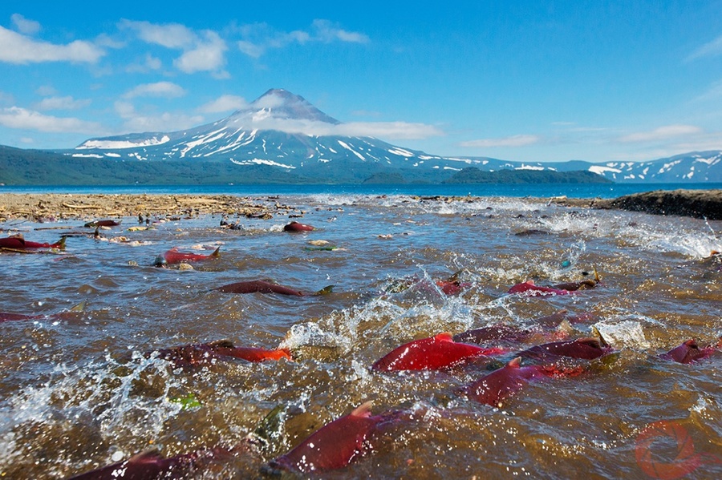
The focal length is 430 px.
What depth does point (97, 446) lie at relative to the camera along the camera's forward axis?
2.29 metres

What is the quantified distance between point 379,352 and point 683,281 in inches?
215

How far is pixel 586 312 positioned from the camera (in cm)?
497

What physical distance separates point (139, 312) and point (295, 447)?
327cm

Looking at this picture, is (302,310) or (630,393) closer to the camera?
(630,393)

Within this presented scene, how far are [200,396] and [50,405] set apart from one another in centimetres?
91

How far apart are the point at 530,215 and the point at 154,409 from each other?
21.2 m

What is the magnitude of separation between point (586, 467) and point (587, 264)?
22.1 feet

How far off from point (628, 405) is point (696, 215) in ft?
68.8

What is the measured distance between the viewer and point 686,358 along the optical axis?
3.47 metres

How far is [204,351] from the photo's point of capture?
3.44m

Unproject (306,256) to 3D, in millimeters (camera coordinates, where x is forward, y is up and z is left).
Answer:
(8875, -334, 1129)

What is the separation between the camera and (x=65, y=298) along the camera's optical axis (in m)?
5.20

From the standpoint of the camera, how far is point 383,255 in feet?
30.5

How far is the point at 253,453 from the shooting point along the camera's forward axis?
223cm

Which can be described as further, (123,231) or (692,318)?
(123,231)

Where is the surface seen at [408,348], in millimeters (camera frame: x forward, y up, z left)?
(3396, -864, -381)

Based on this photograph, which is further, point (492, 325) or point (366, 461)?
point (492, 325)

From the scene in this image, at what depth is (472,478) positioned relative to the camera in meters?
2.07

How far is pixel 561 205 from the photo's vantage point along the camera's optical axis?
32.2m

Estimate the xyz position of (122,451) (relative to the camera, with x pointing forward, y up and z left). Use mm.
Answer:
(2244, -1116, 1258)

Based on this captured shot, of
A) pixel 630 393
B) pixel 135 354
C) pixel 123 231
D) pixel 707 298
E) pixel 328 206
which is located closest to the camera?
pixel 630 393

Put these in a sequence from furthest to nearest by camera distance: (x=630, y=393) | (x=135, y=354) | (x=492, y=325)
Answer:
(x=492, y=325), (x=135, y=354), (x=630, y=393)
